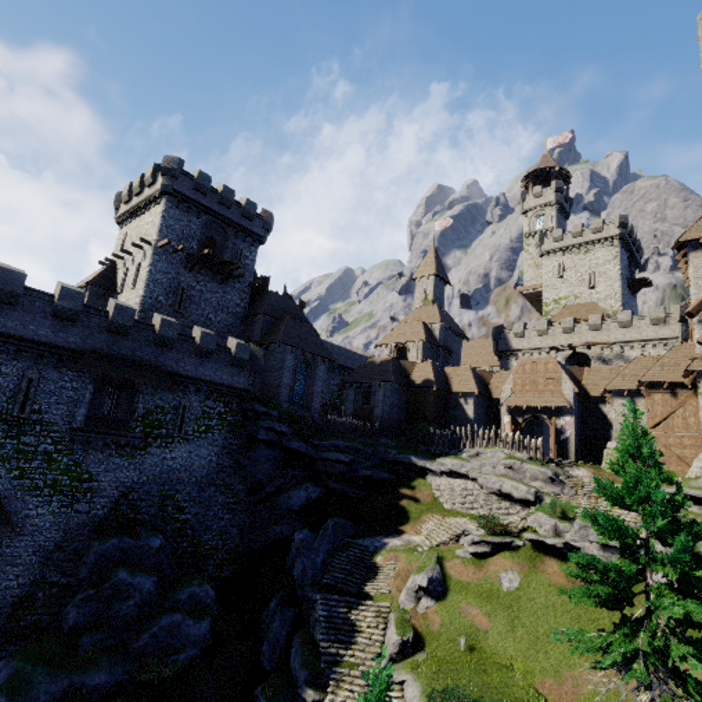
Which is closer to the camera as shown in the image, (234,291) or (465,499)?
(465,499)

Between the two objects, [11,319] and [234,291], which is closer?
[11,319]

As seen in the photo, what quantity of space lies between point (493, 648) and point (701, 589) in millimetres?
11781

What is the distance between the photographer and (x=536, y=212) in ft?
230

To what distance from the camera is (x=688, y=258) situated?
1198 inches

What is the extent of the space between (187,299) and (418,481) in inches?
972

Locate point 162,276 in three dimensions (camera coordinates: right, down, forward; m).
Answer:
(-15.62, -6.24, 36.38)

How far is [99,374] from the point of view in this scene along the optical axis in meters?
27.1

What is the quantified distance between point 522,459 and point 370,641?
17.5m

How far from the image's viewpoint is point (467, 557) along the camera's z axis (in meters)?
26.3

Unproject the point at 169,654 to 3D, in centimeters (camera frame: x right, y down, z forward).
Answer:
(-967, 1609, 2370)

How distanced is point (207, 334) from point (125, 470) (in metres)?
10.3

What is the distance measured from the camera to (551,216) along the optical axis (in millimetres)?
67933

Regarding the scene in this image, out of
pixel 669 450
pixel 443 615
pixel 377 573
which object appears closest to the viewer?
pixel 443 615

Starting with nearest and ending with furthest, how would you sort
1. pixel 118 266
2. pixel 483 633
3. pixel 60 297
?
pixel 483 633
pixel 60 297
pixel 118 266

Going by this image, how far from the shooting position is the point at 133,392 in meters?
29.0

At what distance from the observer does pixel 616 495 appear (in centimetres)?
1387

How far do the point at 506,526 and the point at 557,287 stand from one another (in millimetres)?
45282

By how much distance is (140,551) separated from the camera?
1017 inches

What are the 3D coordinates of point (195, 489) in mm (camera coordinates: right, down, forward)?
(-10879, 9631, 31011)

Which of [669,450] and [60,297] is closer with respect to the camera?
[60,297]

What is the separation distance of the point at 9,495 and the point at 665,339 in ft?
190

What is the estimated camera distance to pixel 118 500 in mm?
27445
